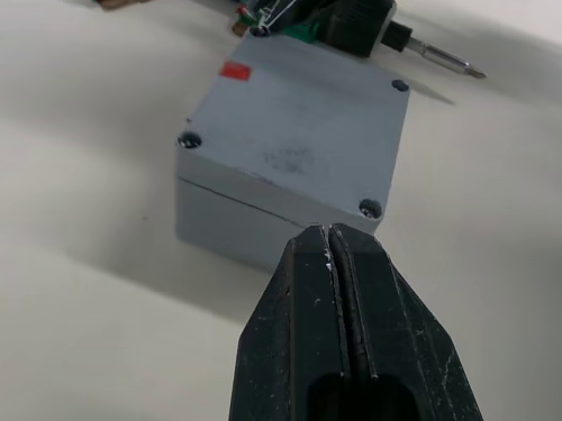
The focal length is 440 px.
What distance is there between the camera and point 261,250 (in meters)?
0.16

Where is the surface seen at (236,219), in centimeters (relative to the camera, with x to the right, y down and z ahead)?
(-1.5, 0.3, 14.8)

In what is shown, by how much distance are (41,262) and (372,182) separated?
11.5cm

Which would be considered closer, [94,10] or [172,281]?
[172,281]

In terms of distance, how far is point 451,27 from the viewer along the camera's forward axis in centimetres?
30.0

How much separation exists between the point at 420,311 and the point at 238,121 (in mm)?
93

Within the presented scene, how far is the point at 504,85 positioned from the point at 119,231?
0.25 meters

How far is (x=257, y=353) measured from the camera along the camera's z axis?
63mm

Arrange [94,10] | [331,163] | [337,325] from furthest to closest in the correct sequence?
[94,10]
[331,163]
[337,325]

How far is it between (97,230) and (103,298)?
0.03 m

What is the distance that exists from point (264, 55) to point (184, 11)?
0.11 meters

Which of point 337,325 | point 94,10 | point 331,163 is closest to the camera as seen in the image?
point 337,325

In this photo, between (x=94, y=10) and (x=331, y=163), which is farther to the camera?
(x=94, y=10)

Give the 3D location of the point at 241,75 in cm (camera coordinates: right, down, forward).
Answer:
(-1.4, -4.7, 15.5)

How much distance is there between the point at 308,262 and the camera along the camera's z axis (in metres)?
0.08

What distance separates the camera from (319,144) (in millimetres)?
143

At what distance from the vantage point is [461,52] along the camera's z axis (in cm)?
28.7

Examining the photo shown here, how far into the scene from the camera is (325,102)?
0.16m

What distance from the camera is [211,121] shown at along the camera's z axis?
139mm

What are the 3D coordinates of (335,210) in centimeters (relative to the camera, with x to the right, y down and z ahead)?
(1.6, 0.0, 13.1)

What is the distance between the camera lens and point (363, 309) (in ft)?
0.21

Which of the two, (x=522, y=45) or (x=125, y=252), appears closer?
(x=125, y=252)
